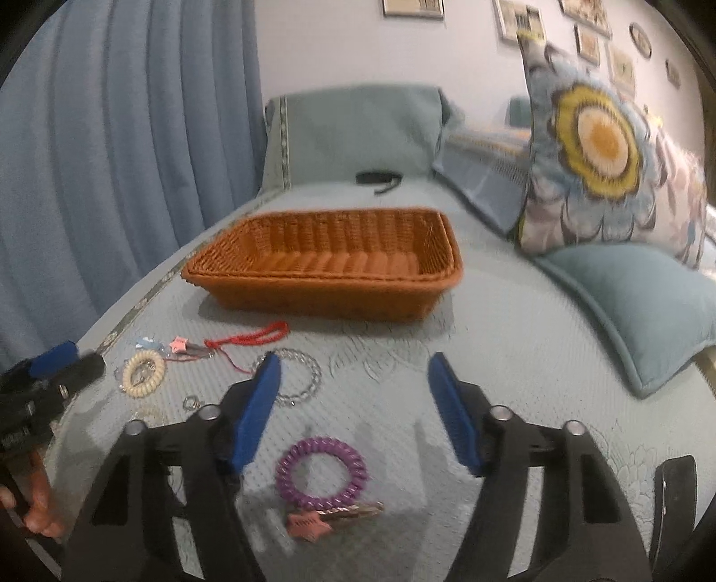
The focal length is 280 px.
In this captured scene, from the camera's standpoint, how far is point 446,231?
284 mm

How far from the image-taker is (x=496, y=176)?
1.709ft

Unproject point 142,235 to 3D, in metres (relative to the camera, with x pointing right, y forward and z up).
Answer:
(-0.574, 0.563, 0.147)

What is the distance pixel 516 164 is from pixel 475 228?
0.537ft

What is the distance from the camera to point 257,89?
1038 mm

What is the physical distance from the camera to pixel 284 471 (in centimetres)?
13.9

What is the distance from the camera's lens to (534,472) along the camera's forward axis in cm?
12.4

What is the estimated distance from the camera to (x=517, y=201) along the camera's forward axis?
431 mm

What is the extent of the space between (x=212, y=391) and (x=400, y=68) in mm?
1425

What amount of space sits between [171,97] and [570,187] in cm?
96.8

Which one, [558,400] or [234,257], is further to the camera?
[234,257]

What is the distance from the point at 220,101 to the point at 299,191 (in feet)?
1.694

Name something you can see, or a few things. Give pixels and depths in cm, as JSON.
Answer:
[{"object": "bed", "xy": [515, 323], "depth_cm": 25.5}, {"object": "basket", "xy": [322, 287], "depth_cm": 21.8}, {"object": "purple coil", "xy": [321, 472], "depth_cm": 14.4}]

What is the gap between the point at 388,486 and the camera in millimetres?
134

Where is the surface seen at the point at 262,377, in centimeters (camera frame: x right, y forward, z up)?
(-3.5, 9.3, -3.2)

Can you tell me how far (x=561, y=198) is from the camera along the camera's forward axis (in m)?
0.299

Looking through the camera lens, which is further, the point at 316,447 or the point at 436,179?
the point at 436,179

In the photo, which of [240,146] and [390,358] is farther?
[240,146]
